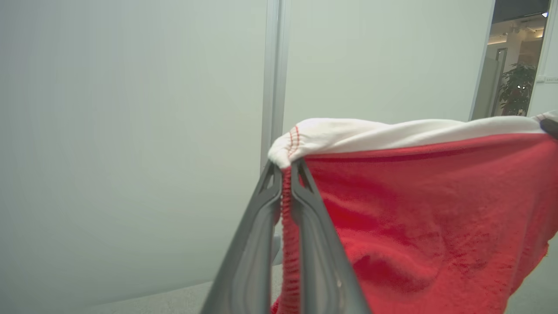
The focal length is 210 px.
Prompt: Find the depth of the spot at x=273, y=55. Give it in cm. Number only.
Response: 59.4

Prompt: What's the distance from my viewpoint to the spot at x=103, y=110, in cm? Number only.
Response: 48.6

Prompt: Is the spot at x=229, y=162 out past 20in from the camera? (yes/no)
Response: yes

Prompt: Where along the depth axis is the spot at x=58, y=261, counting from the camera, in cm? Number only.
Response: 53.2

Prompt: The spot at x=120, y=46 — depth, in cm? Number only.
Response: 46.4

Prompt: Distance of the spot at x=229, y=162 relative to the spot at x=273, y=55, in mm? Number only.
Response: 331

